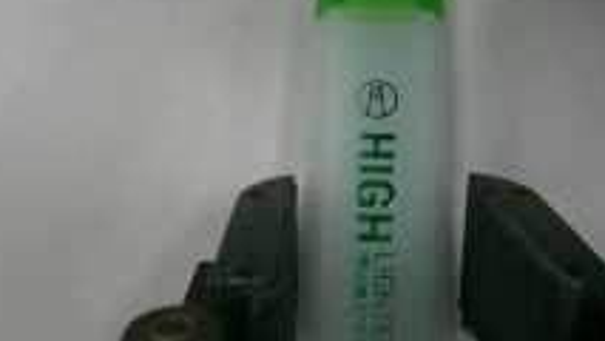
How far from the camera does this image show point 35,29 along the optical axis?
0.138 metres

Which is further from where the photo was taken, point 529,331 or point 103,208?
point 103,208

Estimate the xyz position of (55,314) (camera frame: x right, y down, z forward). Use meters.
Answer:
(-0.046, 0.027, 0.117)

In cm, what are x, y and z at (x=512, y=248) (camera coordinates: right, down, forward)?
(2.8, 1.0, 8.0)

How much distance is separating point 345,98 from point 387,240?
0.023 m

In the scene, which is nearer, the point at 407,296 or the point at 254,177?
the point at 407,296

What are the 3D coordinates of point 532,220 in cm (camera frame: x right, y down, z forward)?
(3.1, 0.7, 8.2)

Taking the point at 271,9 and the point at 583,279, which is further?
the point at 271,9

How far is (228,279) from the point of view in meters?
0.073

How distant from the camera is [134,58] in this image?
0.134 m

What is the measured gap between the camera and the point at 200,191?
0.123 meters

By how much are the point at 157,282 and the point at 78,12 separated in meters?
0.064

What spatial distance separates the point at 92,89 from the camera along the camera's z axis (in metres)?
0.132

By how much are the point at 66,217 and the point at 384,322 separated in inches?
2.72

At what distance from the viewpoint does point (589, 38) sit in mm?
130

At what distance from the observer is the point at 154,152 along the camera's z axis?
0.416 ft

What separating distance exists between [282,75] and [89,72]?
1.63 inches

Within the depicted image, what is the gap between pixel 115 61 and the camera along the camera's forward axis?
0.134m

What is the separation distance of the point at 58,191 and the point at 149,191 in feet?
0.060

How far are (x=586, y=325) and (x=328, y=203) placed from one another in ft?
0.131

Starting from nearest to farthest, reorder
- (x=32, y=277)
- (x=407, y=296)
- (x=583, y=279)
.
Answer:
(x=583, y=279) → (x=407, y=296) → (x=32, y=277)

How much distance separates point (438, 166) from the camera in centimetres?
9.5

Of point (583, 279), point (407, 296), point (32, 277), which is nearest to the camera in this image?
point (583, 279)
